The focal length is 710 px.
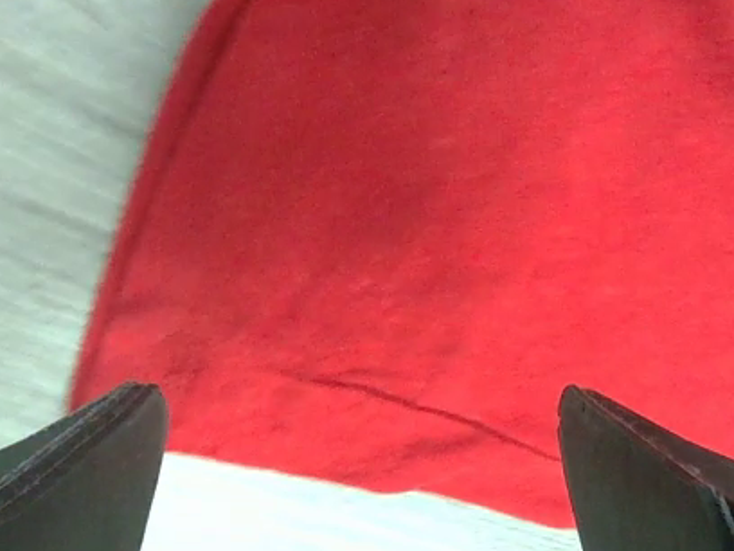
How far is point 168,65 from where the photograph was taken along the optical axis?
160 mm

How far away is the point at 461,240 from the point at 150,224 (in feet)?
0.267

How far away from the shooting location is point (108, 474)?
0.116 m

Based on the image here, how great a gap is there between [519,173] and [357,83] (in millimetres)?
51

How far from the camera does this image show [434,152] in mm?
183

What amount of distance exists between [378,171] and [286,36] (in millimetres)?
39

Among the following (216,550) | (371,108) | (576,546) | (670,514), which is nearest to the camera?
(670,514)

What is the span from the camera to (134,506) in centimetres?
12.8

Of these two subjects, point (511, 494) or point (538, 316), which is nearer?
point (538, 316)

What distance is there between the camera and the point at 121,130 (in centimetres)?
16.3

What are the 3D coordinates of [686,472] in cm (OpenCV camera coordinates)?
(4.3, 2.6, 9.2)

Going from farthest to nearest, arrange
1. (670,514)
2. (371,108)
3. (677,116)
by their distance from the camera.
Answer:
(677,116)
(371,108)
(670,514)

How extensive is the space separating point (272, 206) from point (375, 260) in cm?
3.1

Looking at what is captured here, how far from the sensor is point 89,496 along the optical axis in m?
0.107

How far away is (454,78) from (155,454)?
11.2 centimetres

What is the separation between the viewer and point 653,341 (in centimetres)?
22.6

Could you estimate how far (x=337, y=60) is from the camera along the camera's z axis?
16.8cm

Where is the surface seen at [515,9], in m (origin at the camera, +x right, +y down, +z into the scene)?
(0.036, -0.064, 0.173)

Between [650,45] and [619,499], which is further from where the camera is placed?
[650,45]

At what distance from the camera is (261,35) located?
16.2 centimetres

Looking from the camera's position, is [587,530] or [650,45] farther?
[650,45]

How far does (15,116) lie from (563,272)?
14.8 cm

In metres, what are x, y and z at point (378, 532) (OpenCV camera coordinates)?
(0.004, 0.085, 0.230)
